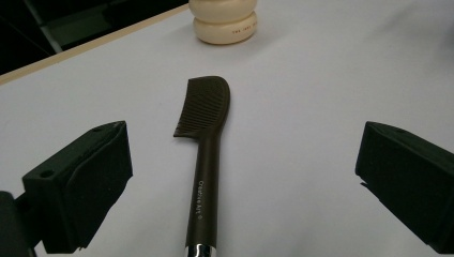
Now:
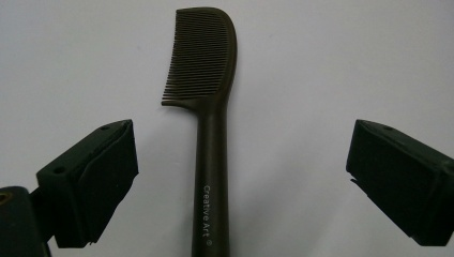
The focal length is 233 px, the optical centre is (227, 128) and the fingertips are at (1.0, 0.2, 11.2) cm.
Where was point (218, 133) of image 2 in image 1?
[213, 150]
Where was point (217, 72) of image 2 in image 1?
[215, 113]
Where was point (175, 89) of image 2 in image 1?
[182, 126]
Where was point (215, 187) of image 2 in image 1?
[208, 182]
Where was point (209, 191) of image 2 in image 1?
[202, 184]
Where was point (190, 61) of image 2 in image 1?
[194, 108]
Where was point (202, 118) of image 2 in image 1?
[202, 141]
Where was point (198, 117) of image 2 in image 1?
[199, 142]
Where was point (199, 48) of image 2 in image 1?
[202, 99]
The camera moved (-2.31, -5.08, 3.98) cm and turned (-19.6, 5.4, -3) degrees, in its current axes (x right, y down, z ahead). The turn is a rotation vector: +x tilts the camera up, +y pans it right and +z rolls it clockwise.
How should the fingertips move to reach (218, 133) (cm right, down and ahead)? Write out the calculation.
In image 1: (213, 150)
Lens distortion: small
With the camera's turn undone = (213, 150) rotated by (19.6, -5.4, 3) degrees = (191, 67)
Disparity in y = 67 - 133 = -66 px
Pixels from centre = 67 - 128 = -61 px
Depth = (focal length · move down - pixels from centre · move ahead) / disparity = (233 · (-5.08) - (-61) · 3.98) / (-66) = (-1183.64 - (-242.78)) / (-66) = -940.86 / (-66) = 14.3 cm
Right of the camera = (x - centre x) · depth / focal length = (218 - 227) · 14.3 / 233 = -0.6 cm
Down from the camera = (y - centre y) · depth / focal length = (133 - 128) · 14.3 / 233 = 0.3 cm
Offset = (right, down, depth) - fingertips = (-0.6, 0.3, 14.3) - (1.0, 0.2, 11.2) = (-1.6, 0.1, 3.1) cm
Would the fingertips close on that exact spot? no
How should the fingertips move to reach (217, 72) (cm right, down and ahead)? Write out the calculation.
In image 1: (215, 113)
Lens distortion: small
With the camera's turn undone = (215, 113) rotated by (19.6, -5.4, 3) degrees = (194, 26)
Disparity in y = 26 - 72 = -46 px
Pixels from centre = 26 - 128 = -102 px
Depth = (focal length · move down - pixels from centre · move ahead) / disparity = (233 · (-5.08) - (-102) · 3.98) / (-46) = (-1183.64 - (-405.96)) / (-46) = -777.68 / (-46) = 16.9 cm
Right of the camera = (x - centre x) · depth / focal length = (217 - 227) · 16.9 / 233 = -0.7 cm
Down from the camera = (y - centre y) · depth / focal length = (72 - 128) · 16.9 / 233 = -4.1 cm
Offset = (right, down, depth) - fingertips = (-0.7, -4.1, 16.9) - (1.0, 0.2, 11.2) = (-1.7, -4.3, 5.7) cm
Would the fingertips close on that exact spot? no
